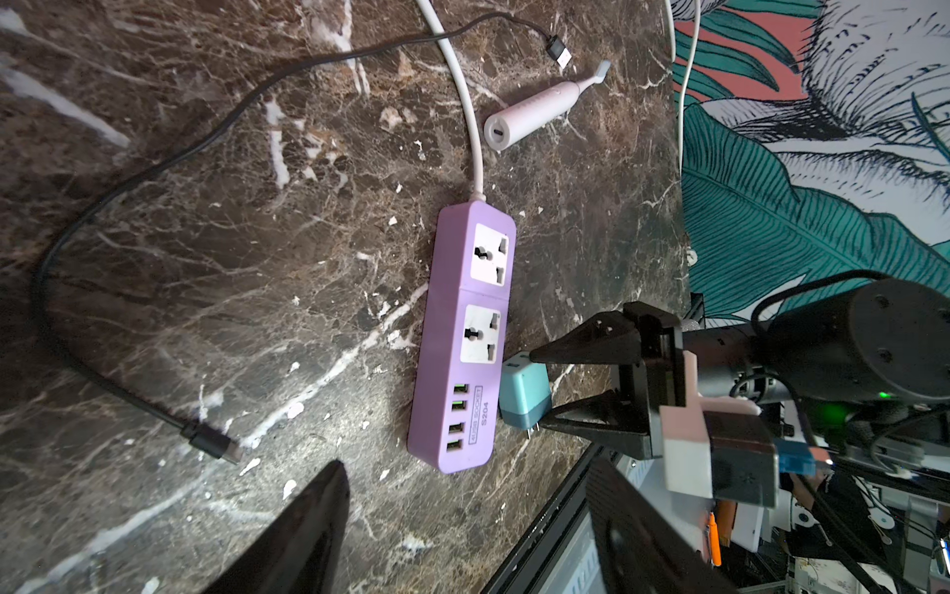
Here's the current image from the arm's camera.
**Question:** To tow the purple power strip over to the black USB plug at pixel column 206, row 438, which way should the robot drag it, right or left? Return JSON.
**Answer:** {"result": "left"}

**Question:** If this photo were mirrored top-to-bottom, would the black USB plug appear on the right or left of the purple power strip? Return JSON.
**Answer:** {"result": "left"}

**Question:** Would shifting the gripper slightly rightward, as seen by the camera, bring it nearer to the teal charger adapter? Return JSON.
**Answer:** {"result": "yes"}

**Question:** Assuming identical actual sizes, which would cover fewer pixels: the black USB plug or the teal charger adapter? Return JSON.
**Answer:** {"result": "the teal charger adapter"}

**Question:** If I rotate the picture 90 degrees clockwise, is the gripper below or above the teal charger adapter? Return JSON.
**Answer:** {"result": "above"}

**Question:** If a radar at the camera scanned the scene, which of the black USB plug or the teal charger adapter would give the longer echo delay? Return JSON.
**Answer:** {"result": "the teal charger adapter"}

